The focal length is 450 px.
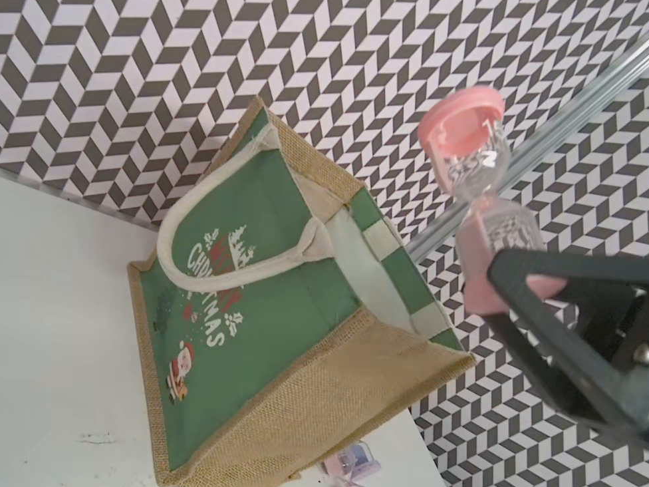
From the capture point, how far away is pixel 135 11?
1.369 ft

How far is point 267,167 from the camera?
1.211 feet

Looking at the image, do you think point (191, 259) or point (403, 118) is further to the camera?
point (403, 118)

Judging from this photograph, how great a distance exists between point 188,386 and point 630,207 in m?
0.709

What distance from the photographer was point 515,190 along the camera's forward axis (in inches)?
34.75

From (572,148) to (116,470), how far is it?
821mm

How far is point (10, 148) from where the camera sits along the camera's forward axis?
42.9 centimetres

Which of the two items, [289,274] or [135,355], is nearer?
[289,274]

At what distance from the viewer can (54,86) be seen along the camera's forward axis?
1.366ft

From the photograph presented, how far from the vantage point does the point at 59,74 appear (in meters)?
0.414

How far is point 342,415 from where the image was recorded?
0.384 meters

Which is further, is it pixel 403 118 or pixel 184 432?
pixel 403 118

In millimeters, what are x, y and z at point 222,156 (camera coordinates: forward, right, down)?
(441, -103, -80)

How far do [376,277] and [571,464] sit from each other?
18.83 inches

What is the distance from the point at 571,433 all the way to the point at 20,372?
76.4 centimetres

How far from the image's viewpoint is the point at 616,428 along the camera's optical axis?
20.6 centimetres

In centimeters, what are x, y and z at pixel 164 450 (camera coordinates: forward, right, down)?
(35.9, -14.0, 17.1)
